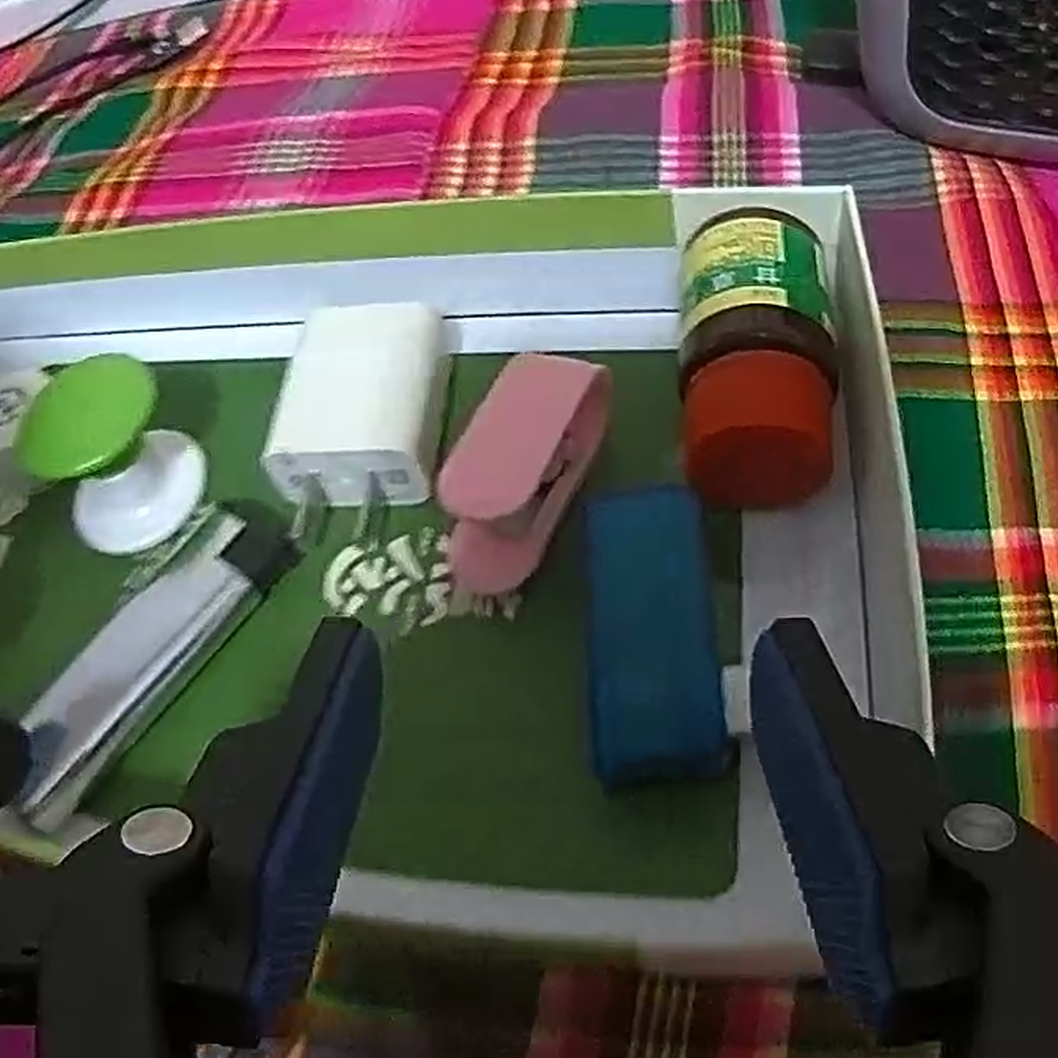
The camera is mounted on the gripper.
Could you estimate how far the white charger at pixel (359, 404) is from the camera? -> 18.8 cm
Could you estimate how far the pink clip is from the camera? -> 16.6 cm
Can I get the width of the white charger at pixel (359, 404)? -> 3.4 cm
